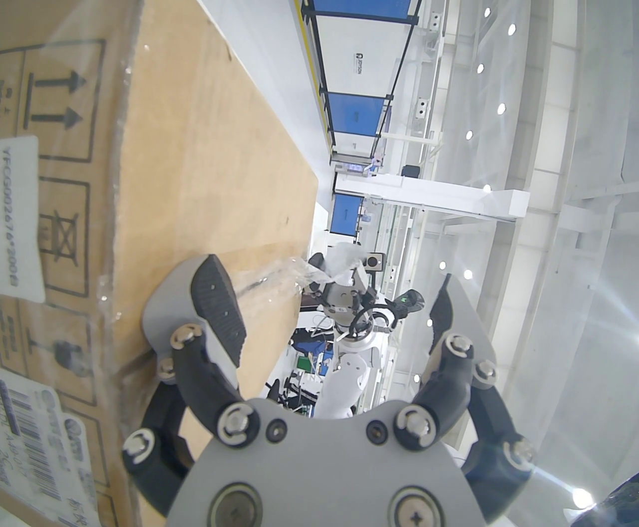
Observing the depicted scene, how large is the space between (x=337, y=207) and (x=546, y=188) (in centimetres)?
453.6

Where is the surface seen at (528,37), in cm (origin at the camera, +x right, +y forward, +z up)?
(385.9, 395.7, 433.5)

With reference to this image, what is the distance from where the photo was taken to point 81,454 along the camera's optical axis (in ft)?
0.250

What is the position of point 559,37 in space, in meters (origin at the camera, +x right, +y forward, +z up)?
(4.182, 3.540, 4.060)

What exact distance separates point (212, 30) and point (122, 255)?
84 millimetres

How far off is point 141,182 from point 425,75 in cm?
711.8

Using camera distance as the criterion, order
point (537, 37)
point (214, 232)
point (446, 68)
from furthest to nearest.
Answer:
point (446, 68) > point (537, 37) > point (214, 232)

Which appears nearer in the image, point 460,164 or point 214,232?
point 214,232

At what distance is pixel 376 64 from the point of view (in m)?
2.799

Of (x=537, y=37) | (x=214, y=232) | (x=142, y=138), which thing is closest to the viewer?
(x=142, y=138)

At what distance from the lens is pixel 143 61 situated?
5.8 centimetres

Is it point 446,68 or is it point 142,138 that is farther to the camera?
point 446,68

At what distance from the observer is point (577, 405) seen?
3397mm

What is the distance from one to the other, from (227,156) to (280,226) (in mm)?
103

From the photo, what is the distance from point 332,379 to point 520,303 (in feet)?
18.502

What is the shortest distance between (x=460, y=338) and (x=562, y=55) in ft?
21.766

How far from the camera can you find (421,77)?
17.315 feet

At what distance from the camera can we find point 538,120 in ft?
13.127

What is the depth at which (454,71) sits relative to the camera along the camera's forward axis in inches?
206.36

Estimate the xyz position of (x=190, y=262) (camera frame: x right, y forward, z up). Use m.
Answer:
(-0.052, 0.091, 0.000)

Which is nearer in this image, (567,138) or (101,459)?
(101,459)

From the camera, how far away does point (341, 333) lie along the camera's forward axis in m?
0.414

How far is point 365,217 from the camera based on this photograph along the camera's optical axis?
279.11 inches
